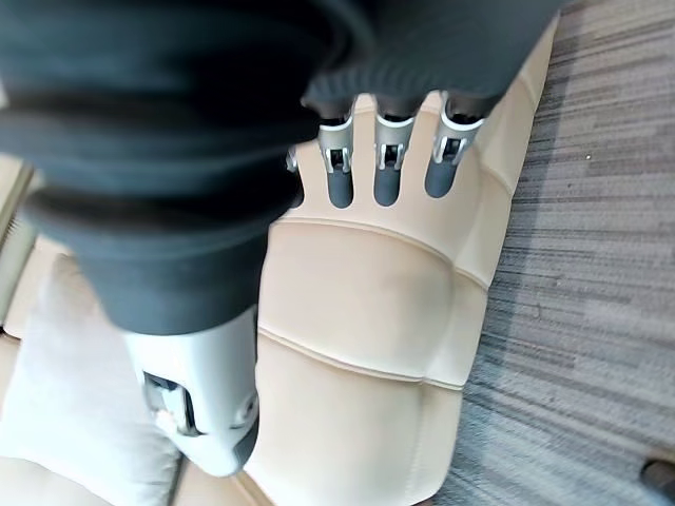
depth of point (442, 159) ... 5.9 inches
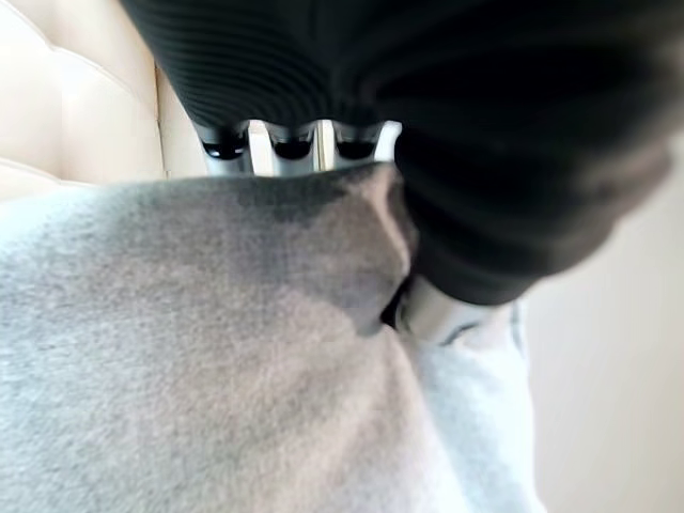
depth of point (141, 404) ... 3.4 inches
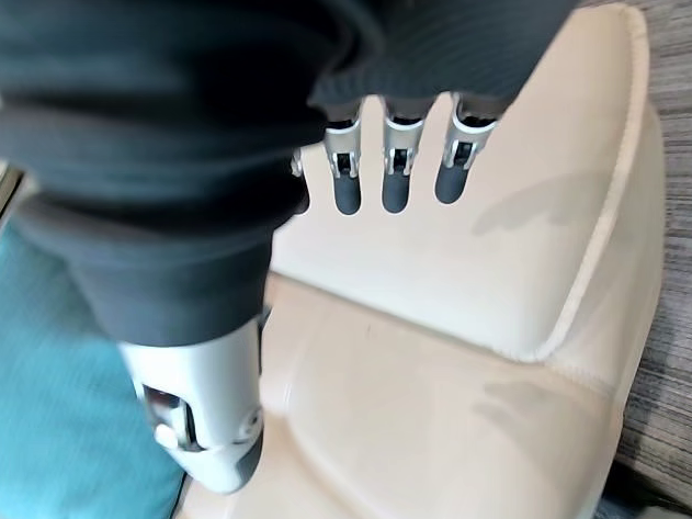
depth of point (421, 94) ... 3.0 inches
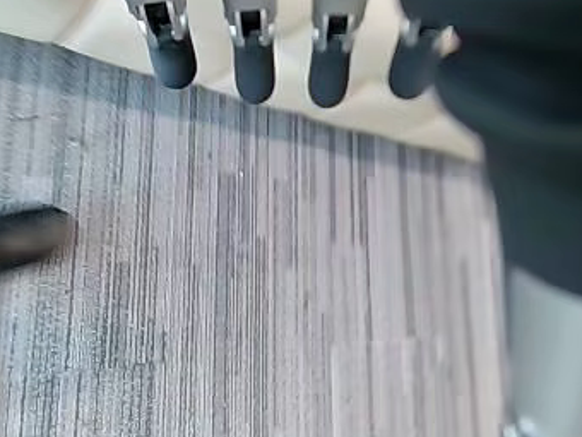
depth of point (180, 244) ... 28.0 inches
